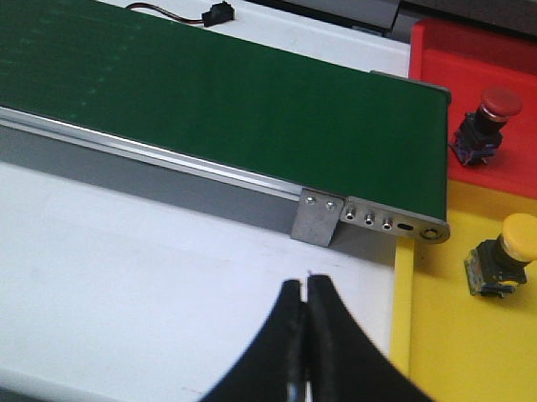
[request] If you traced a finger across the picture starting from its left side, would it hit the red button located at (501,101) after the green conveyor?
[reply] Yes
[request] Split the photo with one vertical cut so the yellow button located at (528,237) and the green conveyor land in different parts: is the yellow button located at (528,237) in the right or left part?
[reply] Right
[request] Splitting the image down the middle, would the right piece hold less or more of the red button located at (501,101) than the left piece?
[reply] More
